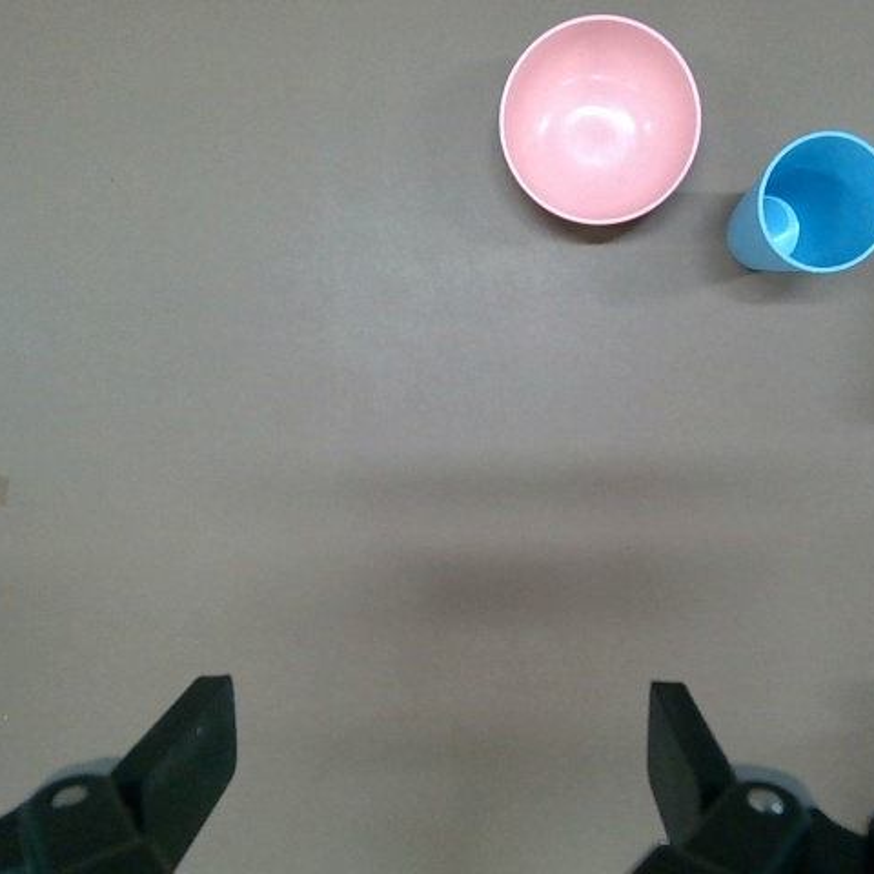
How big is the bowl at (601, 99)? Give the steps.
Real span ~ 13.4 cm
Opposite edges: (528, 193), (673, 47)
Apparent span = sqrt((673 - 528)**2 + (193 - 47)**2) = 206 px
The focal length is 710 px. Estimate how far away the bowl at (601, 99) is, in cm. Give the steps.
Distance from the camera = focal length * real span / apparent span = 710 * 13.4 / 206 = 46.2 cm
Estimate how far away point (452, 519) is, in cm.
55.2
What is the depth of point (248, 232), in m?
0.529
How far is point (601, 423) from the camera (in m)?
0.543
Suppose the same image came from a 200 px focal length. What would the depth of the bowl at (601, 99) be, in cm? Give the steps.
Distance from the camera = focal length * real span / apparent span = 200 * 13.4 / 206 = 13.0 cm
